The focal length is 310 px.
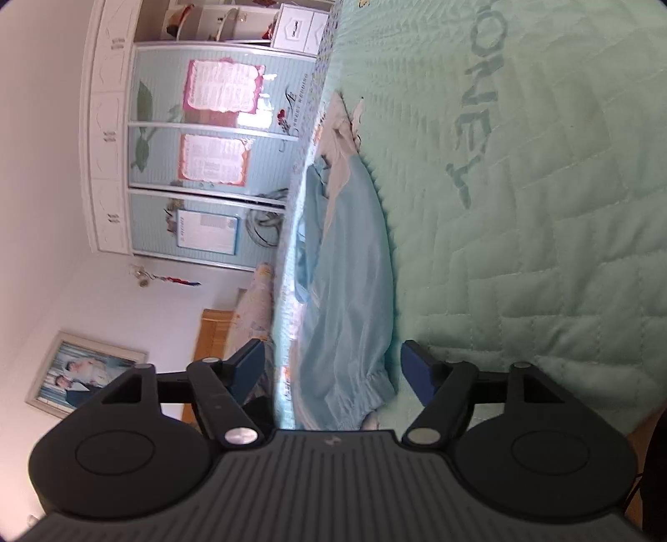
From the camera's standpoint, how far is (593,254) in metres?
0.067

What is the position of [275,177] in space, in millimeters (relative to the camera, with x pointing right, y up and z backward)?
(-520, 822, -2590)

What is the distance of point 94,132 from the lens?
196.0 cm

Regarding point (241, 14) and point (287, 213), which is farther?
point (241, 14)

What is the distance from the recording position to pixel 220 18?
1989 mm

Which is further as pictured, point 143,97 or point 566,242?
point 143,97

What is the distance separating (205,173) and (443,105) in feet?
8.887

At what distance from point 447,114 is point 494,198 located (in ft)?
0.233

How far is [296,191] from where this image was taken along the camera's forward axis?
126.9 centimetres

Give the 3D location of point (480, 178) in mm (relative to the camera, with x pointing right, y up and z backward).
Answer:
(65, 42, -124)

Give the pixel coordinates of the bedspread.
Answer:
[542, 250]

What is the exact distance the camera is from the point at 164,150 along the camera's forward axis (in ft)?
7.432

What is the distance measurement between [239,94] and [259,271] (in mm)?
1425

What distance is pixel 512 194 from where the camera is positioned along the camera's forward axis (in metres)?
0.104

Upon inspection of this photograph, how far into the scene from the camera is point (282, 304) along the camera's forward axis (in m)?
1.126

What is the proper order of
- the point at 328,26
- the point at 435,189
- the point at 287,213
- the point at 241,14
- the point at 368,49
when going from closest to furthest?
the point at 435,189 < the point at 368,49 < the point at 328,26 < the point at 287,213 < the point at 241,14

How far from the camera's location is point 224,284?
2861 millimetres

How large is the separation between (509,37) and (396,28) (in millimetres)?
201
